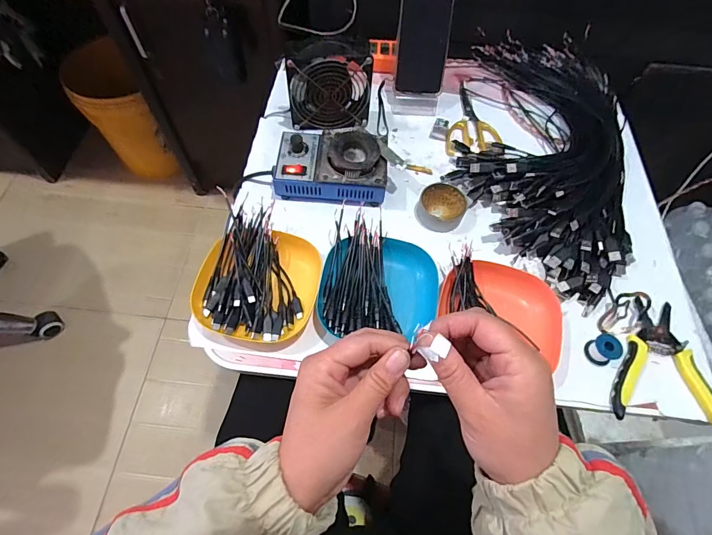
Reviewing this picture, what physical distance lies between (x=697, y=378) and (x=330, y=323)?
416mm

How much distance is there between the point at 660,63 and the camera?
0.671 metres

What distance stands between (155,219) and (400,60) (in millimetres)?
811

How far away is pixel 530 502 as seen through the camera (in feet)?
0.770

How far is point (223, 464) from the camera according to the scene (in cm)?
26.4

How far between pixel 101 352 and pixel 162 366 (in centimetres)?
15.8

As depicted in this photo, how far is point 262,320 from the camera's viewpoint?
442 mm

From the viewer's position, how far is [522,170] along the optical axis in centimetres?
51.9

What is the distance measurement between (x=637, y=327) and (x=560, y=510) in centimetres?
33.5

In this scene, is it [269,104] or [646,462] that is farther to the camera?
[269,104]

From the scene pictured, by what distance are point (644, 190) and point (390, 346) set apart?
1.692ft

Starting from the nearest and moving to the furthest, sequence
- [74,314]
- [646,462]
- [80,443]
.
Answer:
[646,462]
[80,443]
[74,314]

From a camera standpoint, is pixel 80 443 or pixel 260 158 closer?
pixel 260 158

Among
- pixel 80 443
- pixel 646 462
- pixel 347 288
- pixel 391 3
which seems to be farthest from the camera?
pixel 80 443

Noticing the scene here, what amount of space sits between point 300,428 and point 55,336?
3.219 ft

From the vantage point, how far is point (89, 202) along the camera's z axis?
44.77 inches

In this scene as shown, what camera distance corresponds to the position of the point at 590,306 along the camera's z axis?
0.482m

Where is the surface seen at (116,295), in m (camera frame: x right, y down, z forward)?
(-0.619, 0.072, 1.013)

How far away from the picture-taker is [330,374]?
0.264 m

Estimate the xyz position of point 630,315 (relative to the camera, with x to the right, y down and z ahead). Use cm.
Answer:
(33.8, 5.9, 48.2)

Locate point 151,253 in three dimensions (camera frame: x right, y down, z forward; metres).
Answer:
(-0.548, -0.038, 1.049)

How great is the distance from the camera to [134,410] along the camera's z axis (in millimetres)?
878

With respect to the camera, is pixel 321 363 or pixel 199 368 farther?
pixel 199 368
